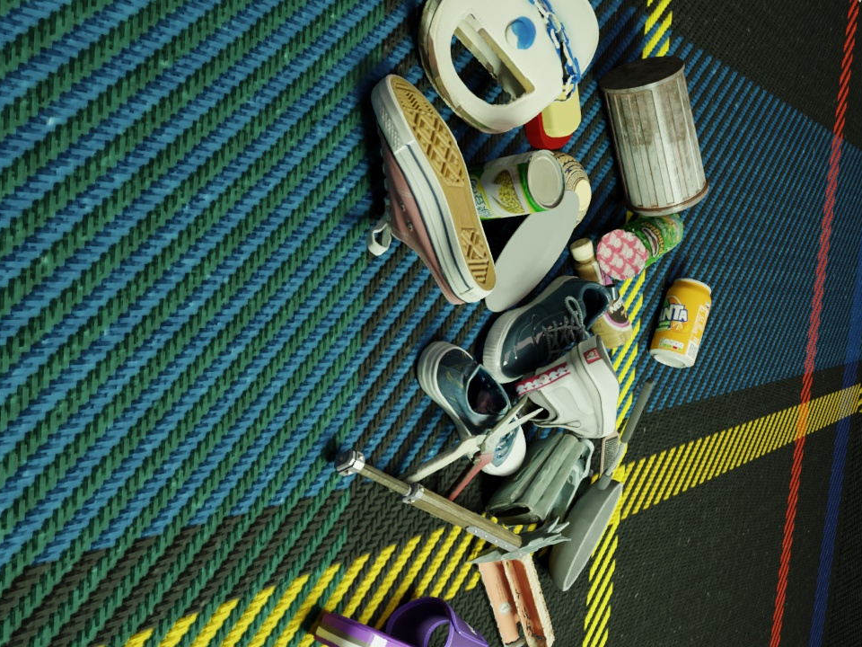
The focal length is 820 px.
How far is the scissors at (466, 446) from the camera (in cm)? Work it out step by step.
Opposite edges: (409, 502), (542, 410)
True size across the line of sight ≈ 18.7 cm
Apparent size = √((542 - 409)² + (502 - 410)²) = 162 px
Depth = focal length · true size / apparent size = 820 · 18.7 / 162 = 94.7 cm
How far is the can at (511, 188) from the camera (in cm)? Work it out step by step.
Opposite edges: (473, 194), (564, 175)
True size across the line of sight ≈ 10.5 cm
Apparent size = √((564 - 473)² + (194 - 175)²) = 93 px
Depth = focal length · true size / apparent size = 820 · 10.5 / 93 = 92.6 cm
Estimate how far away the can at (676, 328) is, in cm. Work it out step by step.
Opposite edges: (693, 279), (667, 365)
True size across the line of sight ≈ 15.6 cm
Apparent size = √((693 - 667)² + (365 - 279)²) = 90 px
Depth = focal length · true size / apparent size = 820 · 15.6 / 90 = 142.1 cm
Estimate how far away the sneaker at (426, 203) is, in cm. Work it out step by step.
Opposite edges: (393, 74), (459, 304)
True size across the line of sight ≈ 24.4 cm
Apparent size = √((459 - 393)² + (304 - 74)²) = 239 px
Depth = focal length · true size / apparent size = 820 · 24.4 / 239 = 83.7 cm
